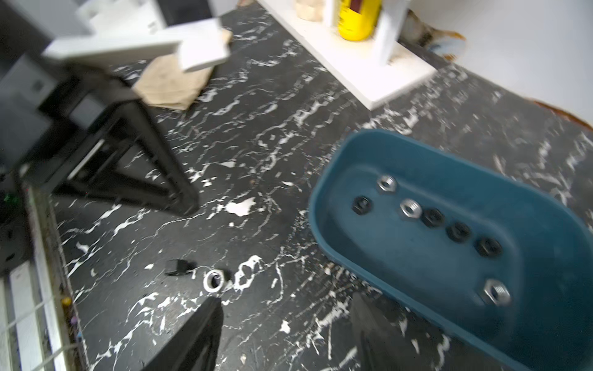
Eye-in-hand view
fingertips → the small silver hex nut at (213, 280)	19 cm
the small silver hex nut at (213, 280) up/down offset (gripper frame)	down by 12 cm
